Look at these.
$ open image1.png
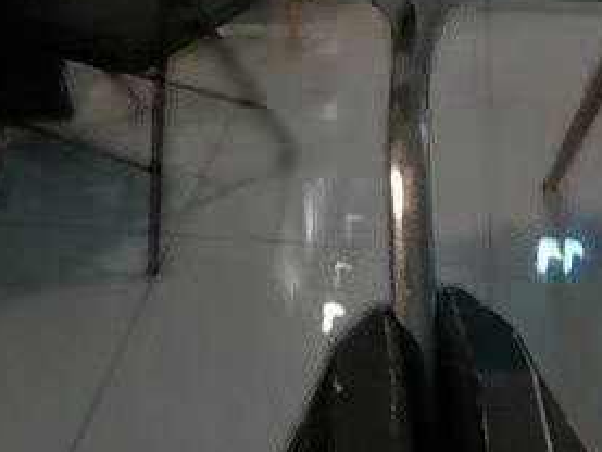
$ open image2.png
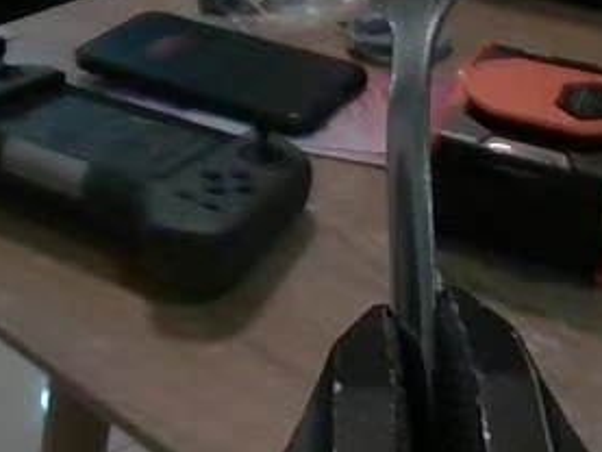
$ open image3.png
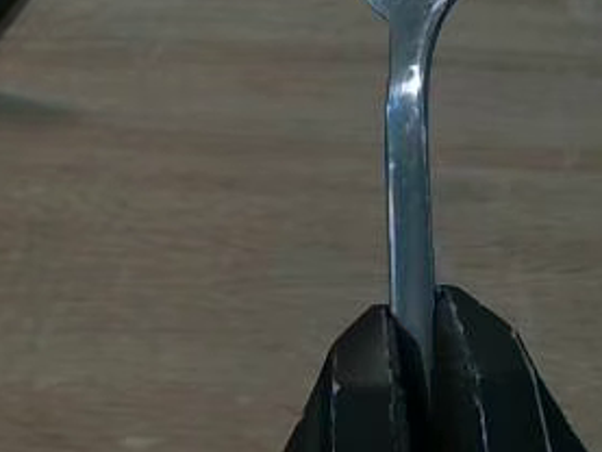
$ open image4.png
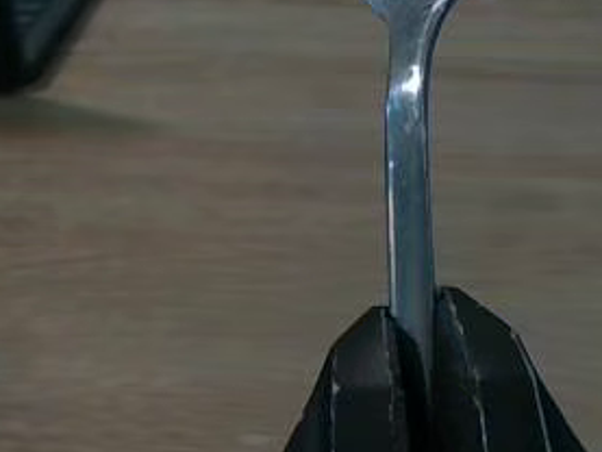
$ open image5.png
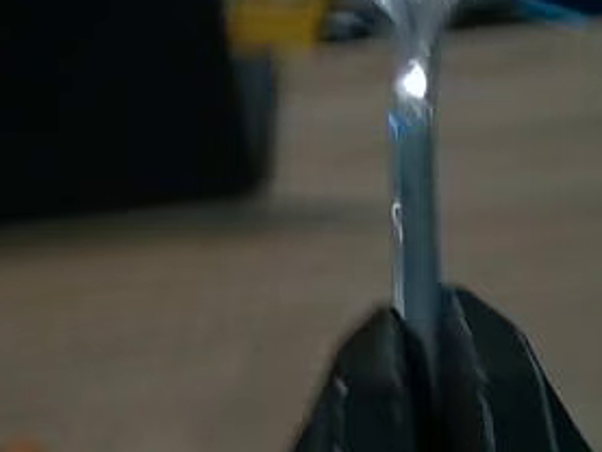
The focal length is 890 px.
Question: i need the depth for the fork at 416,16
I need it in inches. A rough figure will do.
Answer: 5 inches

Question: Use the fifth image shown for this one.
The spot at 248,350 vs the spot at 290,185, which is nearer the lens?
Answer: the spot at 248,350

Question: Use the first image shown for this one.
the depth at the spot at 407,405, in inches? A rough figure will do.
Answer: 3 inches

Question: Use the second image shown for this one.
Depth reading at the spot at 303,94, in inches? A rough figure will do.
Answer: 18 inches

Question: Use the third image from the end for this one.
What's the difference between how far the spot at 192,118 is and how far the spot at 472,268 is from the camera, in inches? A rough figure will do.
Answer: 3 inches

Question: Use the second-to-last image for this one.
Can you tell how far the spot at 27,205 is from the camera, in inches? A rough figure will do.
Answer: 14 inches

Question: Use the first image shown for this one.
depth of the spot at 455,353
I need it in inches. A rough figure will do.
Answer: 4 inches

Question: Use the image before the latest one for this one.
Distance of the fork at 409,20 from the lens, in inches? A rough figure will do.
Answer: 5 inches

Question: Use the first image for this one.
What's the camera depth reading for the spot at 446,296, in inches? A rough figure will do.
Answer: 4 inches

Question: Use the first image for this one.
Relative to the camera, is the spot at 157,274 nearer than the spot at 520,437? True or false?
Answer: false

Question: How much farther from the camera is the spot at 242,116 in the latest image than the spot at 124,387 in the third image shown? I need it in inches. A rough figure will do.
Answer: 6 inches

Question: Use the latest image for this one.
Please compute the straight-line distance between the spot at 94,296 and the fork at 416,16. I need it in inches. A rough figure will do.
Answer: 12 inches

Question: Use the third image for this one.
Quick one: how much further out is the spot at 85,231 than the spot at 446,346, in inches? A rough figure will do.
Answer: 9 inches

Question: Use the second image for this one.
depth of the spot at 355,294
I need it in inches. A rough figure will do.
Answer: 13 inches

